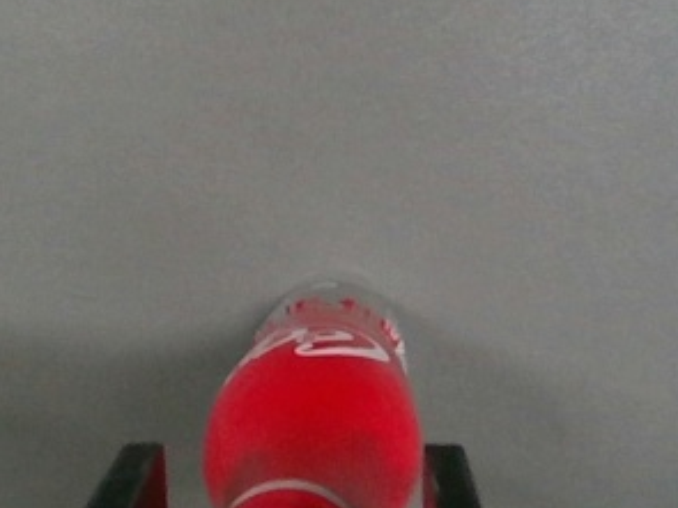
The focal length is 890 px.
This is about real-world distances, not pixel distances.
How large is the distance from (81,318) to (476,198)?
148 mm

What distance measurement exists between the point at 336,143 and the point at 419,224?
1.61 inches

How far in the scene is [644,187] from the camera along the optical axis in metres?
0.312

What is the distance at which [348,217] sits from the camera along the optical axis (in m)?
0.316

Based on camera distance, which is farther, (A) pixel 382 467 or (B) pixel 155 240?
(B) pixel 155 240

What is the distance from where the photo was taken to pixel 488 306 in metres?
0.318

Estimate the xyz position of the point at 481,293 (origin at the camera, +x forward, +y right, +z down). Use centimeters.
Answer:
(31.8, 5.1, 1.3)

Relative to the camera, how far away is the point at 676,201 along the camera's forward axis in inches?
12.30

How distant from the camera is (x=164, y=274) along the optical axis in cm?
32.0

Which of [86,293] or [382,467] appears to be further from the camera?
[86,293]

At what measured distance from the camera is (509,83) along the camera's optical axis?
309 millimetres

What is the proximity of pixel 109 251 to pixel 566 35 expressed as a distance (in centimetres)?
18.0

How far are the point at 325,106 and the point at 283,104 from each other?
0.58 inches

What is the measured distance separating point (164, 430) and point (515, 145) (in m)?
0.162

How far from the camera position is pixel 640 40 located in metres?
0.307

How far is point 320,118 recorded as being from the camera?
0.312 meters

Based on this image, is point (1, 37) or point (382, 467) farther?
point (1, 37)

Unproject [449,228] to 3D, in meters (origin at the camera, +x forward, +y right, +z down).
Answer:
(0.315, 0.039, -0.009)

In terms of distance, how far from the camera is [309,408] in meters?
0.186

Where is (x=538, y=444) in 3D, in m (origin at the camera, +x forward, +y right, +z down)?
(0.323, 0.071, 0.068)

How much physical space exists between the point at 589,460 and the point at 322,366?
0.524 ft
